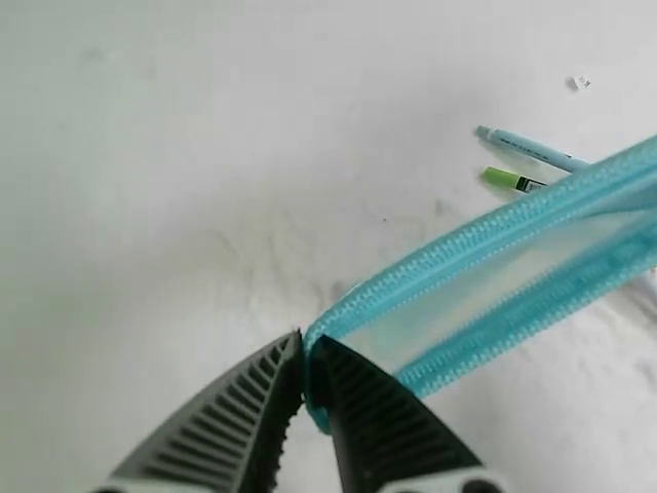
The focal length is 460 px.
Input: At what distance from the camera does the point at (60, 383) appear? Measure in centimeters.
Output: About 30.9 cm from the camera.
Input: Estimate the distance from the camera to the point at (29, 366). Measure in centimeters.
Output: Looks like 31.4 cm.
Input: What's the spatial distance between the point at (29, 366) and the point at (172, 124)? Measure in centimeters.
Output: 19.7 cm
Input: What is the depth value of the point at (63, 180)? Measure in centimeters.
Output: Close to 34.9 cm.
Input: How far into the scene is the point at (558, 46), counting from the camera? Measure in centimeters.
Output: Estimated at 35.4 cm.
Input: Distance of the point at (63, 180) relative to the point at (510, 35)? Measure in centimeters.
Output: ~35.9 cm
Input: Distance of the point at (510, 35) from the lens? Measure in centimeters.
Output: Depth: 36.2 cm.
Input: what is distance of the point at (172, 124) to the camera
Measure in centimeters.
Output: About 35.5 cm from the camera.
